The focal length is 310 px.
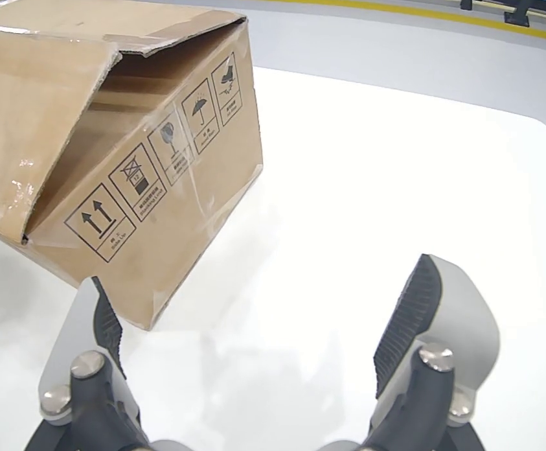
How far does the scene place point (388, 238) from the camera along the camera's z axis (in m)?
0.325

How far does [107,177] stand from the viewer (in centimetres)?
19.4

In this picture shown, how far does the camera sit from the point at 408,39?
5.713 ft

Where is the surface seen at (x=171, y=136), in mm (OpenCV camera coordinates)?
(-74, -63, 231)

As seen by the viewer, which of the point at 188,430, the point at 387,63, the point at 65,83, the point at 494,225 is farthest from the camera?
the point at 387,63

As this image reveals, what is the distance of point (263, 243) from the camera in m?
0.336

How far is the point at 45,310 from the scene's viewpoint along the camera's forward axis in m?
0.305

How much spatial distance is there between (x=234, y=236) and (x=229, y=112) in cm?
12.9

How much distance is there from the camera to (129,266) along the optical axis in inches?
9.36

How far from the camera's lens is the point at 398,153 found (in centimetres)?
38.7

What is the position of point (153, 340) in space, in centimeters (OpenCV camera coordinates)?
(-11.3, 11.0, 29.0)

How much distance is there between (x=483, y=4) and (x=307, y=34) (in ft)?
3.749

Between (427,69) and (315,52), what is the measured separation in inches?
23.25

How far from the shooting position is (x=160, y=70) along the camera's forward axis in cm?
23.9

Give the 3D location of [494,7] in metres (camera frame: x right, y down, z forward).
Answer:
(1.365, -1.344, 1.874)

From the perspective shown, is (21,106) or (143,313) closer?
(21,106)

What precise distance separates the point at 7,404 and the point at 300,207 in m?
0.333

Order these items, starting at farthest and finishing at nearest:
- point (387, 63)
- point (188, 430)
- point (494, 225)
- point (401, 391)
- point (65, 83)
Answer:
point (387, 63)
point (494, 225)
point (188, 430)
point (65, 83)
point (401, 391)

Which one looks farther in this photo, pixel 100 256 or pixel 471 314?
pixel 100 256

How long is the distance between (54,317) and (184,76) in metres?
0.260

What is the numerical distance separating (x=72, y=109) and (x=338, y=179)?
277mm

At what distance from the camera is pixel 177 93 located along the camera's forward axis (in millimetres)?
222

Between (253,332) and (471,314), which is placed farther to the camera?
(253,332)
